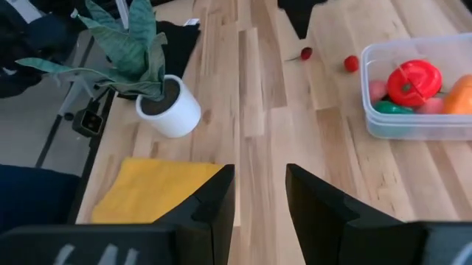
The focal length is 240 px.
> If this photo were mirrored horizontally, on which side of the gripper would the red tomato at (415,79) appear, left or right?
left
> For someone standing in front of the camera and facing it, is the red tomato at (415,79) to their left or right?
left
